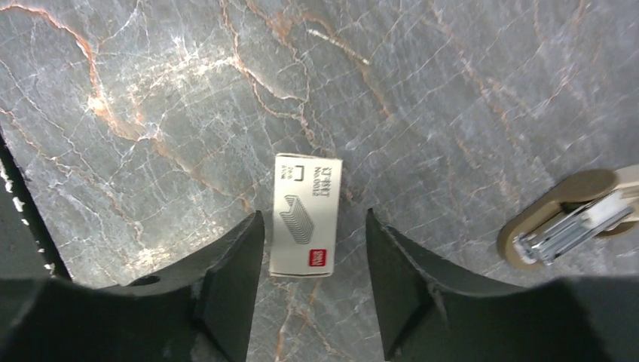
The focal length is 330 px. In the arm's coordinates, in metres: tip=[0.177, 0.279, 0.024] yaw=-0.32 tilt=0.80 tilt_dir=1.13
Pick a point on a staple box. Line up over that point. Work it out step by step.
Staple box: pixel (306, 205)
Going straight down, the gripper lands at: (313, 217)
Error right in the image ≈ -0.003 m
Error up in the image ≈ 0.006 m
Image right, in the arm's axes = (cos(yaw), sin(yaw)) = (cos(-0.32), sin(-0.32)) = (0.949, -0.315)
Image up, in the arm's axes = (-sin(yaw), cos(yaw)) = (0.315, 0.949)
Move = error right * image right + error up * image up = -0.003 * (0.949, -0.315) + 0.006 * (0.315, 0.949) = (-0.001, 0.007) m
Goal = tip + move = (0.177, 0.279) + (-0.001, 0.007) = (0.176, 0.286) m
Distance to move = sqrt((-0.001)^2 + 0.007^2) = 0.007 m
Lined up to begin with (within 0.02 m)? 0.007 < 0.02, so yes
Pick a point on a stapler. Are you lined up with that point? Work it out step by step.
Stapler: pixel (569, 222)
Going straight down, the gripper lands at: (313, 217)
Error right in the image ≈ 0.130 m
Error up in the image ≈ -0.004 m
Image right, in the arm's axes = (cos(yaw), sin(yaw)) = (cos(-0.32), sin(-0.32)) = (0.949, -0.315)
Image up, in the arm's axes = (-sin(yaw), cos(yaw)) = (0.315, 0.949)
Move = error right * image right + error up * image up = 0.130 * (0.949, -0.315) + (-0.004) * (0.315, 0.949) = (0.122, -0.045) m
Goal = tip + move = (0.177, 0.279) + (0.122, -0.045) = (0.299, 0.234) m
Distance to move = sqrt(0.122^2 + (-0.045)^2) = 0.130 m
Lined up (within 0.02 m)? 0.130 >= 0.02, so no
